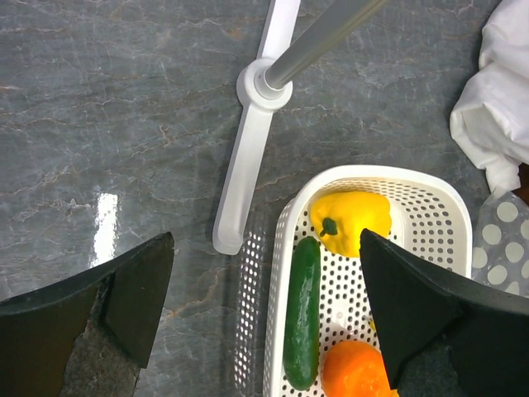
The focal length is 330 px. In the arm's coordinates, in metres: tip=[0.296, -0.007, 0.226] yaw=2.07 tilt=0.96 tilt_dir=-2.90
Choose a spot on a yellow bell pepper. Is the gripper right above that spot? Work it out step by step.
Yellow bell pepper: at (340, 215)
Spot straight below the gripper: (200, 224)
Error right in the image ~ 0.135 m
Error up in the image ~ 0.008 m
Image right, in the arm's axes = (cos(yaw), sin(yaw)) = (cos(2.07), sin(2.07)) = (-0.479, 0.878)
Image up, in the arm's axes = (-sin(yaw), cos(yaw)) = (-0.878, -0.479)
Move = error right * image right + error up * image up = 0.135 * (-0.479, 0.878) + 0.008 * (-0.878, -0.479) = (-0.072, 0.115) m
New position = tip + move = (0.296, -0.007) + (-0.072, 0.115) = (0.224, 0.108) m
Distance to move = sqrt((-0.072)**2 + 0.115**2) = 0.136 m
Lined up (within 0.02 m)? 0.136 >= 0.02, so no
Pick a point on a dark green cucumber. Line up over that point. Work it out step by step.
Dark green cucumber: at (302, 327)
Spot straight below the gripper: (200, 224)
Error right in the image ~ 0.101 m
Error up in the image ~ -0.111 m
Image right, in the arm's axes = (cos(yaw), sin(yaw)) = (cos(2.07), sin(2.07)) = (-0.479, 0.878)
Image up, in the arm's axes = (-sin(yaw), cos(yaw)) = (-0.878, -0.479)
Move = error right * image right + error up * image up = 0.101 * (-0.479, 0.878) + (-0.111) * (-0.878, -0.479) = (0.049, 0.142) m
New position = tip + move = (0.296, -0.007) + (0.049, 0.142) = (0.345, 0.135) m
Distance to move = sqrt(0.049**2 + 0.142**2) = 0.150 m
Already lined up (within 0.02 m)? 0.150 >= 0.02, so no
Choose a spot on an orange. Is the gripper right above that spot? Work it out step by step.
Orange: at (353, 367)
Spot straight below the gripper: (200, 224)
Error right in the image ~ 0.157 m
Error up in the image ~ -0.159 m
Image right, in the arm's axes = (cos(yaw), sin(yaw)) = (cos(2.07), sin(2.07)) = (-0.479, 0.878)
Image up, in the arm's axes = (-sin(yaw), cos(yaw)) = (-0.878, -0.479)
Move = error right * image right + error up * image up = 0.157 * (-0.479, 0.878) + (-0.159) * (-0.878, -0.479) = (0.064, 0.214) m
New position = tip + move = (0.296, -0.007) + (0.064, 0.214) = (0.360, 0.207) m
Distance to move = sqrt(0.064**2 + 0.214**2) = 0.223 m
Lined up (within 0.02 m)? 0.223 >= 0.02, so no
